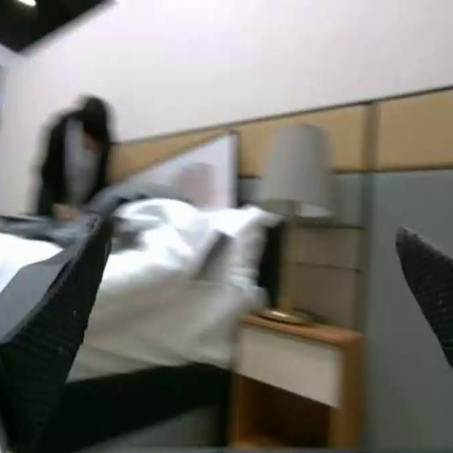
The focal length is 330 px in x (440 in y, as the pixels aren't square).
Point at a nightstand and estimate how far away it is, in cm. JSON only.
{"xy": [297, 384], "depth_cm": 108.9}
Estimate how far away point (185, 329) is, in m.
1.030
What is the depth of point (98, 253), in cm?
10.8
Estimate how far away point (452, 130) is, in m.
1.151
